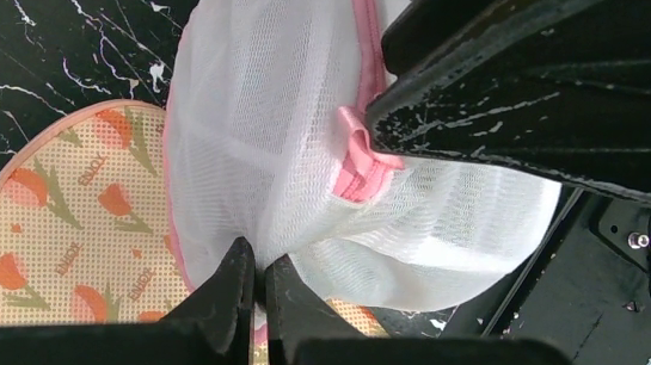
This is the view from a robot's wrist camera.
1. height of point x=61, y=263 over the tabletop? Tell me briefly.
Measured up from the tabletop, point x=61, y=263 is at 0.03 m.
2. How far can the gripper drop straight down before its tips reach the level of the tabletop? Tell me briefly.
To bring its tips level with the tabletop, the hand must descend 0.19 m.
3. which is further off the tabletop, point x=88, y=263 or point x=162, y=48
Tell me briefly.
Of point x=88, y=263 and point x=162, y=48, point x=88, y=263 is higher.
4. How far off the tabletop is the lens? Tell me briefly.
The camera is 0.34 m above the tabletop.
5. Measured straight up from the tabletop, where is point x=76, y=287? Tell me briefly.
Measured up from the tabletop, point x=76, y=287 is at 0.03 m.
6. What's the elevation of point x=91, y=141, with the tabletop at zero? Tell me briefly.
Measured up from the tabletop, point x=91, y=141 is at 0.03 m.
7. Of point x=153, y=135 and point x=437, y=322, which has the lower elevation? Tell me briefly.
Of point x=153, y=135 and point x=437, y=322, point x=437, y=322 is lower.
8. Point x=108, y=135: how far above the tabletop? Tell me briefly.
Relative to the tabletop, the height of point x=108, y=135 is 0.03 m.
